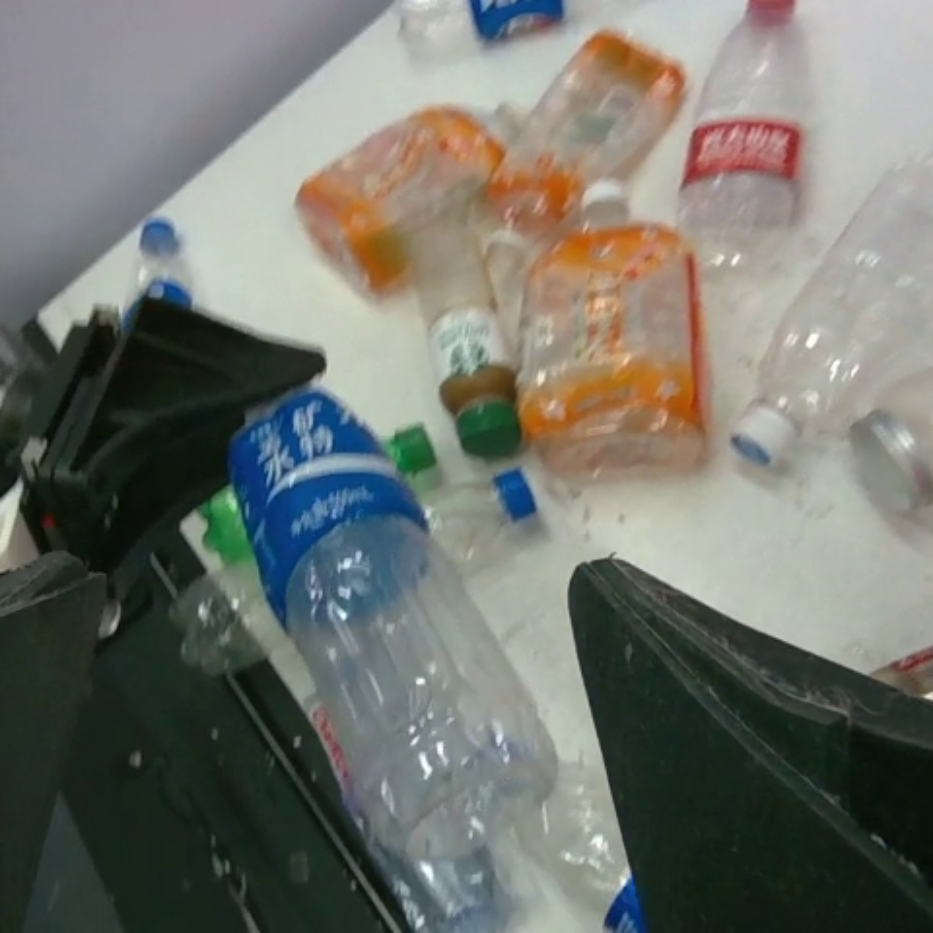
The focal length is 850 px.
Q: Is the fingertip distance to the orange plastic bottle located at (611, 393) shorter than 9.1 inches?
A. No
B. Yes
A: A
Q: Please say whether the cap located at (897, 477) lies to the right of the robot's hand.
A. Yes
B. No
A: A
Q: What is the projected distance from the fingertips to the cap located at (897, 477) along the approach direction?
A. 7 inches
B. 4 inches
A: A
